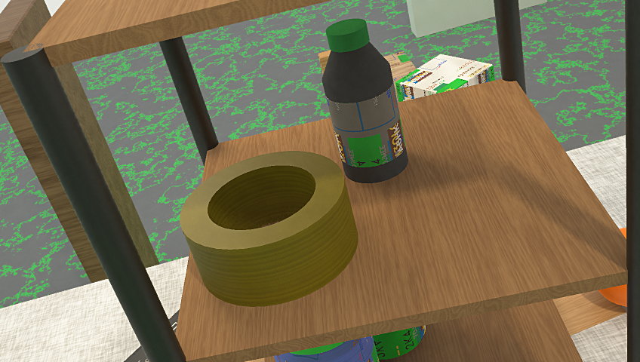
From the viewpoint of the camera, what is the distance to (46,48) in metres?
0.337

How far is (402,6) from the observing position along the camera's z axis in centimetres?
410.2

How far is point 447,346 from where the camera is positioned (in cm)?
68.6

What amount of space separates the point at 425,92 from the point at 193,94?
22.8 cm

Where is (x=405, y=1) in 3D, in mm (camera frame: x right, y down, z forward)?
(490, -1025, 4153)

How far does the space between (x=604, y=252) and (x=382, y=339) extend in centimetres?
27.5

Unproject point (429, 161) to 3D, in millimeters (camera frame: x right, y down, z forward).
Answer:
(86, -15, 572)

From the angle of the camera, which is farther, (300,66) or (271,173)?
(300,66)

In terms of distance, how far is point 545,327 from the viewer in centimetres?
67.8

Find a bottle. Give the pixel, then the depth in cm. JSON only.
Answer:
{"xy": [363, 105], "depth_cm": 52.9}

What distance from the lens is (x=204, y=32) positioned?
14.775 ft

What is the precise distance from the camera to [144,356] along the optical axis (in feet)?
2.391

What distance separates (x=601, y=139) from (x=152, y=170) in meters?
1.799

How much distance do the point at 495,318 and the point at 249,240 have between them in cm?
34.2

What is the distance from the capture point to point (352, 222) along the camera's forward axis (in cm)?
49.3

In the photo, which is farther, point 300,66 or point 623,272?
point 300,66

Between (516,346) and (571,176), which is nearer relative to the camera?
(571,176)

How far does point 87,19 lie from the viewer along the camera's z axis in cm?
36.0
